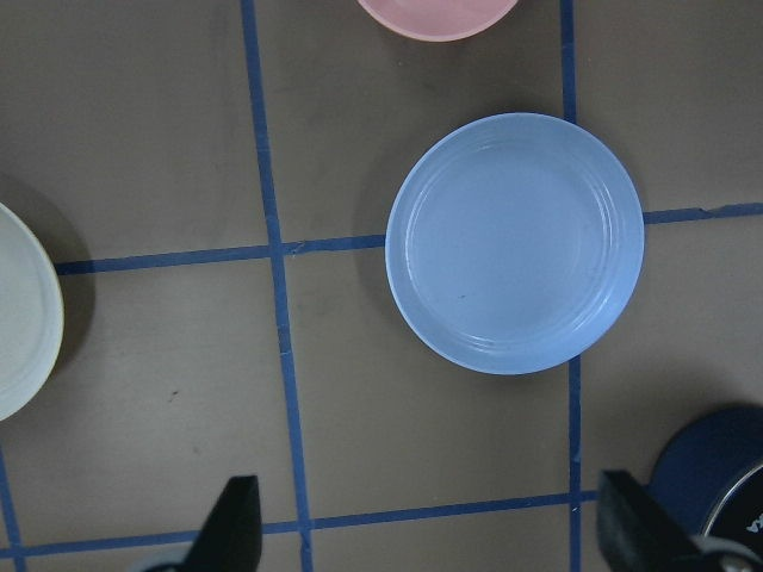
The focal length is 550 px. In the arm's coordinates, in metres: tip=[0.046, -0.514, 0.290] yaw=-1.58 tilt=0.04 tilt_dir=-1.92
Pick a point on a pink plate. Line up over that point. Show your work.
Pink plate: pixel (430, 20)
Going straight down, the gripper lands at: (385, 318)
Gap right in the image ≈ 0.036 m
Gap up in the image ≈ 0.222 m
Image right, in the arm's axes = (cos(yaw), sin(yaw)) = (cos(-1.58), sin(-1.58)) = (-0.009, -1.000)
Image up, in the arm's axes = (-sin(yaw), cos(yaw)) = (1.000, -0.009)
Move = gap right * image right + gap up * image up = 0.036 * (-0.009, -1.000) + 0.222 * (1.000, -0.009) = (0.222, -0.038) m
Goal = tip + move = (0.046, -0.514) + (0.222, -0.038) = (0.268, -0.552) m
Length of the move = sqrt(0.222^2 + (-0.038)^2) = 0.225 m
Lined up already (within 0.02 m)? 0.225 >= 0.02, so no
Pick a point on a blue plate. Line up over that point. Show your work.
Blue plate: pixel (515, 231)
Going straight down, the gripper lands at: (385, 318)
Gap right in the image ≈ 0.106 m
Gap up in the image ≈ 0.069 m
Image right, in the arm's axes = (cos(yaw), sin(yaw)) = (cos(-1.58), sin(-1.58)) = (-0.009, -1.000)
Image up, in the arm's axes = (-sin(yaw), cos(yaw)) = (1.000, -0.009)
Move = gap right * image right + gap up * image up = 0.106 * (-0.009, -1.000) + 0.069 * (1.000, -0.009) = (0.068, -0.107) m
Goal = tip + move = (0.046, -0.514) + (0.068, -0.107) = (0.114, -0.621) m
Length of the move = sqrt(0.068^2 + (-0.107)^2) = 0.127 m
Lined up already (within 0.02 m)? 0.127 >= 0.02, so no
